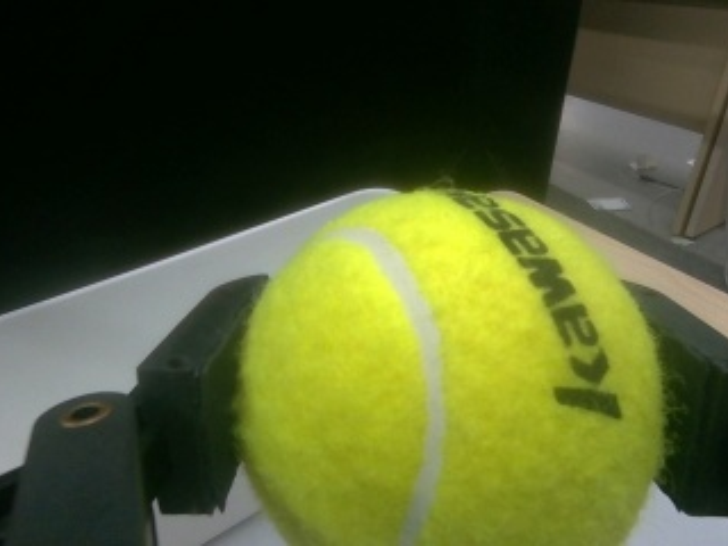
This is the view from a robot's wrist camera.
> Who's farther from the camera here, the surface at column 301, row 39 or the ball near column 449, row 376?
The surface at column 301, row 39
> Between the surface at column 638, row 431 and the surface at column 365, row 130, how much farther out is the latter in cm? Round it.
118 cm
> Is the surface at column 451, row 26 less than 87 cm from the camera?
No
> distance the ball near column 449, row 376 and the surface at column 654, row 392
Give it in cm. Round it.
3 cm
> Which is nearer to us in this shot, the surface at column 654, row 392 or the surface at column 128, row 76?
The surface at column 654, row 392
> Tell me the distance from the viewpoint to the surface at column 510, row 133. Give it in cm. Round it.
134 cm
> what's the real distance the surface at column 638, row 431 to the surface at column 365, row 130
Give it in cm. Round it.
124 cm
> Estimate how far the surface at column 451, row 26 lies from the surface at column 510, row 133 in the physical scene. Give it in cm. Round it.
33 cm
